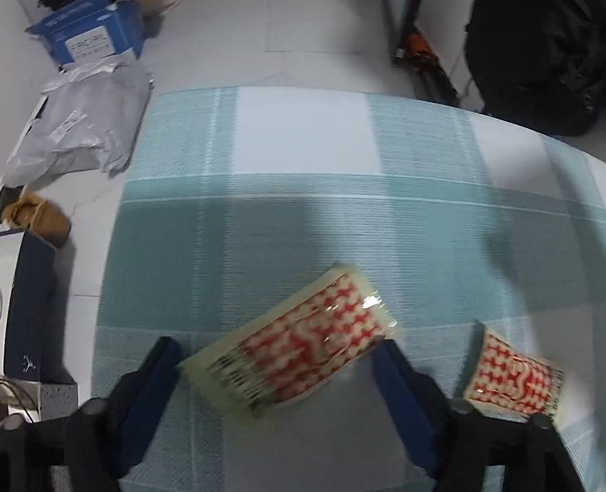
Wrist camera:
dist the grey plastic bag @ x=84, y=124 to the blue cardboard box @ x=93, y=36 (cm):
43.0
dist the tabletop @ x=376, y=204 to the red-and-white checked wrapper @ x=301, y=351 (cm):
7.5
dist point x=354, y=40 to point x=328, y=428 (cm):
107.7
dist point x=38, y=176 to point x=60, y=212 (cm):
10.7
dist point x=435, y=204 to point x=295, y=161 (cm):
7.2
